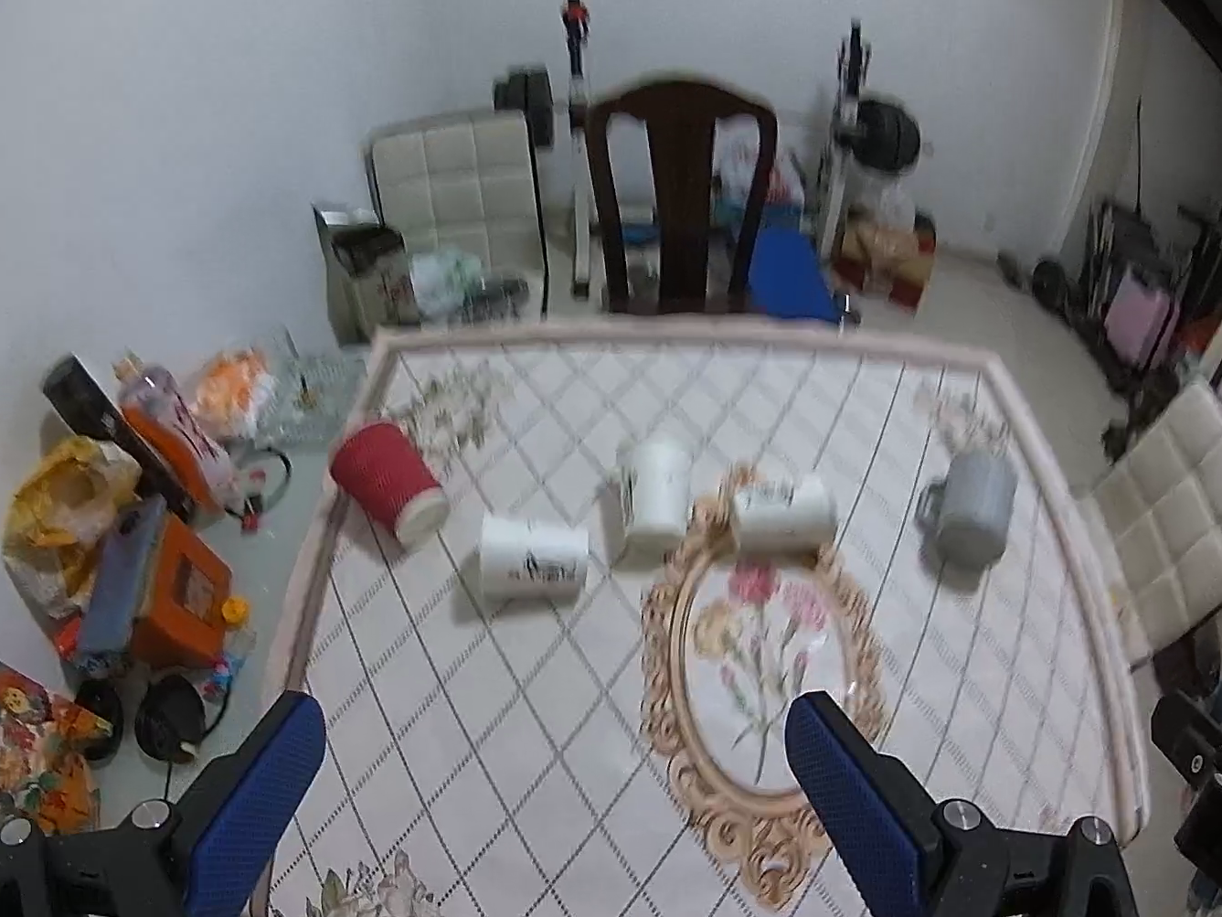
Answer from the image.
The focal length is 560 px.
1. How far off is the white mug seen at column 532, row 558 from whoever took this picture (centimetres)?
44.9 cm
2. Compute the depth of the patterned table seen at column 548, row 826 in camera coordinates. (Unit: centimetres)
38.5 cm
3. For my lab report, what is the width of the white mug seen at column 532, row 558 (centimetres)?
8.7 cm
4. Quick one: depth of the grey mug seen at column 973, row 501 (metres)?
0.422 m
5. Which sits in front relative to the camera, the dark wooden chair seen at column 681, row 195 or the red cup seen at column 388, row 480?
The red cup
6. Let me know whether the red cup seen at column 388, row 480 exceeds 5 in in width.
Nope
